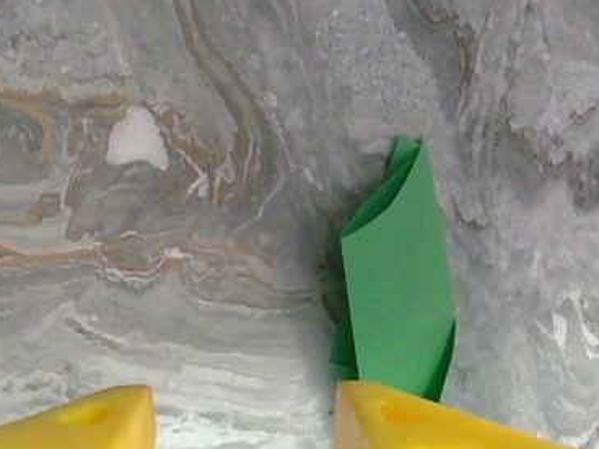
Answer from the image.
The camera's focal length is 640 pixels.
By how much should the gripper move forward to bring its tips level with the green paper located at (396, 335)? Roughly 5.9 inches ahead of the tips.
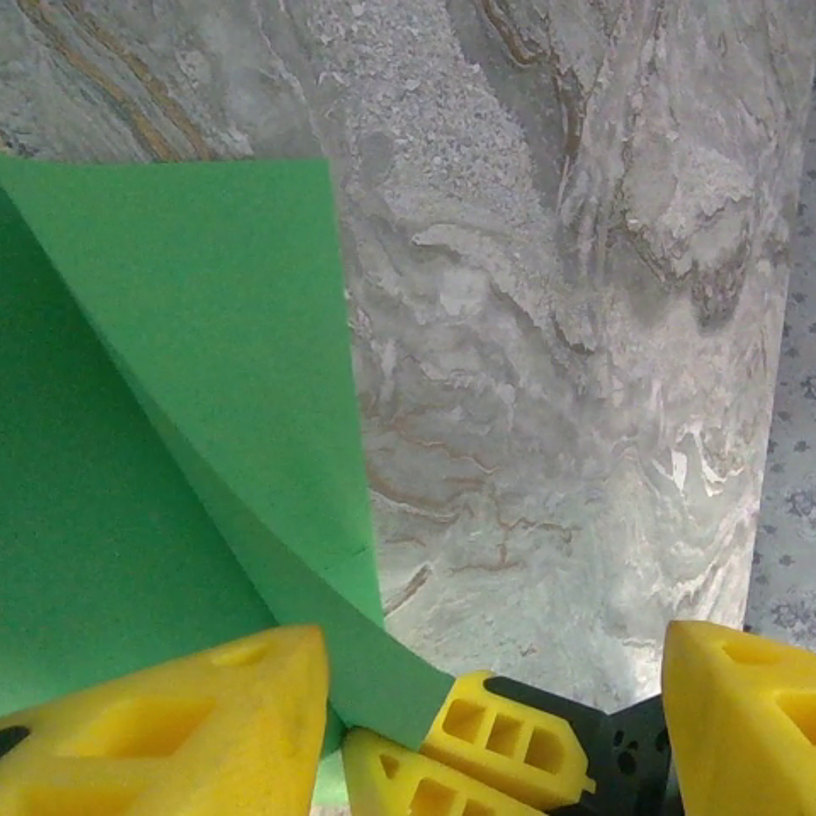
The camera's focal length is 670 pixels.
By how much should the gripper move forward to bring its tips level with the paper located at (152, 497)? Roughly 1.5 inches ahead of the tips.
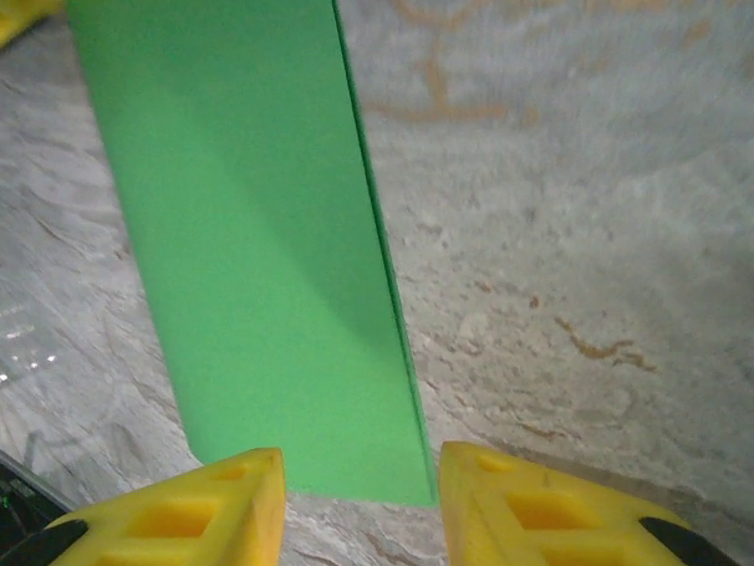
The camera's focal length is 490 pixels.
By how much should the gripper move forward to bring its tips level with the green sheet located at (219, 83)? Roughly 2.2 inches ahead of the tips.
